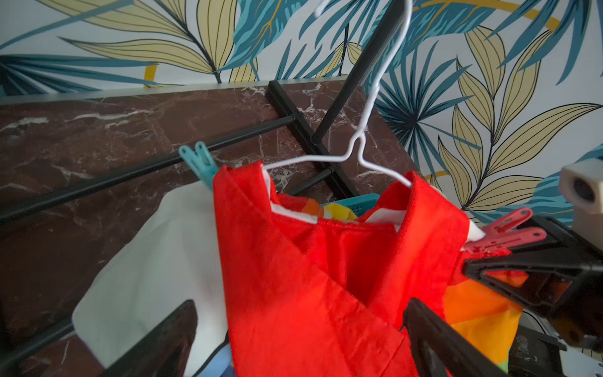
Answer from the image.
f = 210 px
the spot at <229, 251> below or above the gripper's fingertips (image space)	Above
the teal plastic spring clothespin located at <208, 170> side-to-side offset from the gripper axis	Left 82 millimetres
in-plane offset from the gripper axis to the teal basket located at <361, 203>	Right 113 millimetres, then down 115 millimetres
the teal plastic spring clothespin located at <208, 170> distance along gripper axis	110 millimetres
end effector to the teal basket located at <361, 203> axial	278 millimetres
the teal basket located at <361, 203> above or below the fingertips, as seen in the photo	Above
